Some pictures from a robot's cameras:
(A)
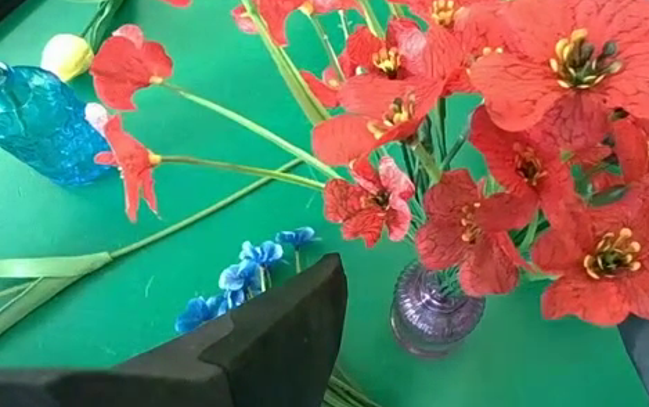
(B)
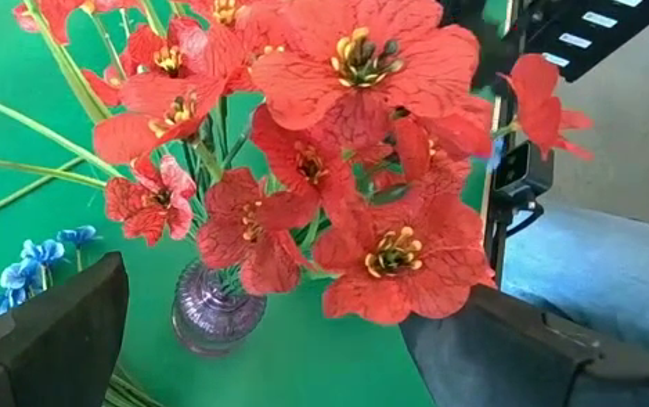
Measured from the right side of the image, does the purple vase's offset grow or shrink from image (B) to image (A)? shrink
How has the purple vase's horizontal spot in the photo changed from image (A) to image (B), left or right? left
